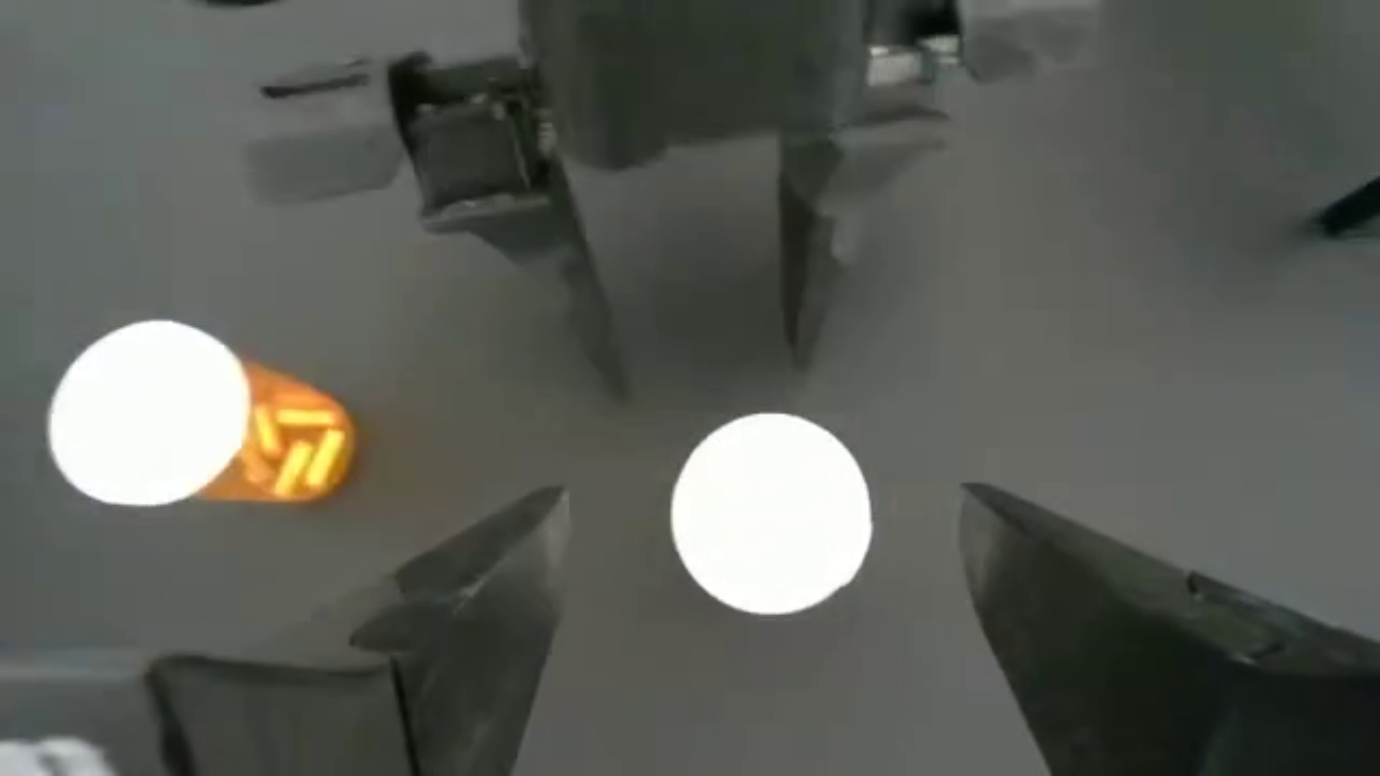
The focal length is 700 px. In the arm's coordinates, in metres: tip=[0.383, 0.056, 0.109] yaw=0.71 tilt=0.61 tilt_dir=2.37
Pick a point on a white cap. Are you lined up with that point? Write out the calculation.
White cap: at (152, 399)
Where the gripper would land if it went straight down: (749, 540)
Offset right in the image ≈ -0.151 m
Offset up in the image ≈ 0.031 m
Image right, in the arm's axes = (cos(yaw), sin(yaw)) = (cos(0.71), sin(0.71)) = (0.758, 0.652)
Image up, in the arm's axes = (-sin(yaw), cos(yaw)) = (-0.652, 0.758)
Move = offset right * image right + offset up * image up = -0.151 * (0.758, 0.652) + 0.031 * (-0.652, 0.758) = (-0.135, -0.075) m
New position = tip + move = (0.383, 0.056) + (-0.135, -0.075) = (0.248, -0.019) m
Length of the move = sqrt((-0.135)^2 + (-0.075)^2) = 0.154 m
Lined up (within 0.02 m)? 0.154 >= 0.02, so no
